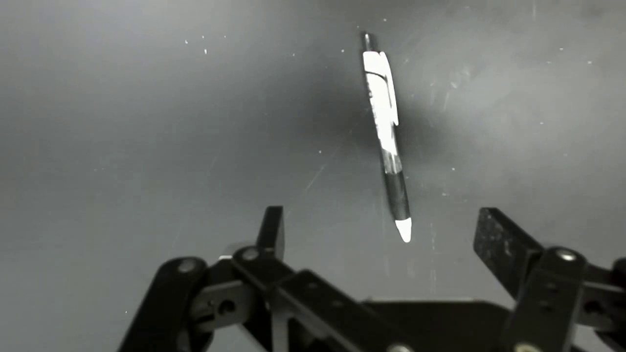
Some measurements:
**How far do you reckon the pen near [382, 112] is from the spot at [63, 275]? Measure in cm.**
roughly 29.9 centimeters

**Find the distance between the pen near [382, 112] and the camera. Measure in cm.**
Roughly 22.4 centimeters.

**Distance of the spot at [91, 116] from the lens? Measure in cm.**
Depth: 24.8 centimeters.

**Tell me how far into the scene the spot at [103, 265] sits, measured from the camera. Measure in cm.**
30.0 centimeters, roughly.

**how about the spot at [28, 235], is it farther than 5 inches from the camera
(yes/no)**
yes

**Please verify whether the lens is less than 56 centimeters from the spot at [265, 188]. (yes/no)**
yes

